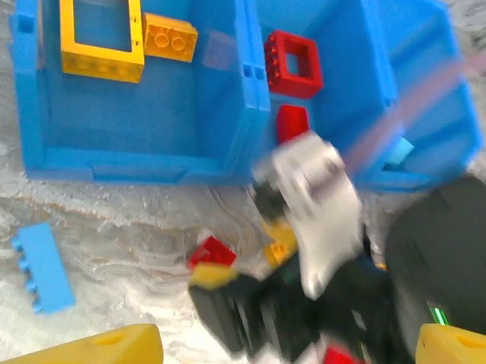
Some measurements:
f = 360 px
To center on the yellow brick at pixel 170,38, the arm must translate left.
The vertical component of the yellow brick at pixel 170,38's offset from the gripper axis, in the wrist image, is seven centimetres up.
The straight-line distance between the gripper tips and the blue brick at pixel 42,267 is twenty-three centimetres.
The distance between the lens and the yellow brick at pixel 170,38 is thirty-five centimetres.
